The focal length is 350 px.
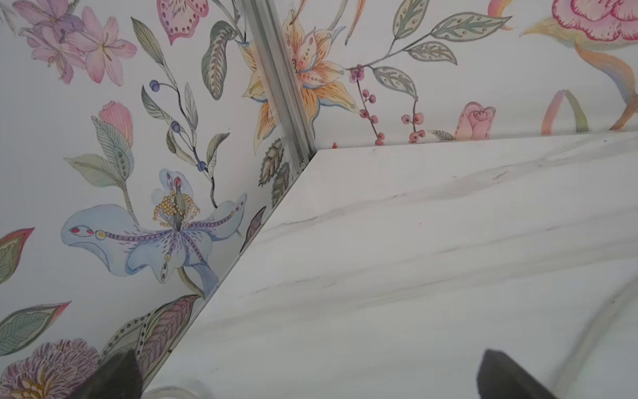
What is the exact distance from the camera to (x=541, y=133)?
18.50 inches

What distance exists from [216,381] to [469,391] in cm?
18.8

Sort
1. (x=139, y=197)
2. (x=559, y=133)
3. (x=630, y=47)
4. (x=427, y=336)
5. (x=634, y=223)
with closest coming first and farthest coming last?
(x=427, y=336) < (x=634, y=223) < (x=139, y=197) < (x=630, y=47) < (x=559, y=133)

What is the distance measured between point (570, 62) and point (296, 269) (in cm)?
39.0

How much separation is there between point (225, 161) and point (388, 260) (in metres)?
0.249

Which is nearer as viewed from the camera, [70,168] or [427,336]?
[427,336]

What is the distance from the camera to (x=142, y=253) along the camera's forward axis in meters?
0.367

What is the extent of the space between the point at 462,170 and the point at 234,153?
0.294 metres

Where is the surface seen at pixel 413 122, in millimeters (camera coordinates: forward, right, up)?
(528, 141, 110)

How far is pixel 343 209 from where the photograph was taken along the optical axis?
1.405 feet

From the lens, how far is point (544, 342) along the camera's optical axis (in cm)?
24.7

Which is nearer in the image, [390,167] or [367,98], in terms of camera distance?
[390,167]

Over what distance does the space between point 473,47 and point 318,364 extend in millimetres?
393

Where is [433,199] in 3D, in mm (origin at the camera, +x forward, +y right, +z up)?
(395, 126, 1)

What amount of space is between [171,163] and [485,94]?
1.331 ft

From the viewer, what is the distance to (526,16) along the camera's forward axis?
405mm

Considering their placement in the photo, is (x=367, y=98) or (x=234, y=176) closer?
(x=234, y=176)

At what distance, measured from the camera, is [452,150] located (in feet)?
1.524

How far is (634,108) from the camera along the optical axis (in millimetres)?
418

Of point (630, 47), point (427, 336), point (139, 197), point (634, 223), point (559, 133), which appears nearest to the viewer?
point (427, 336)

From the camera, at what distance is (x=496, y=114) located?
0.478m

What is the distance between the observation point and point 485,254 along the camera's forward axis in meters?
0.318

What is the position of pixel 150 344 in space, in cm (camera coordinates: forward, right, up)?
(37.0, -17.4, -13.8)
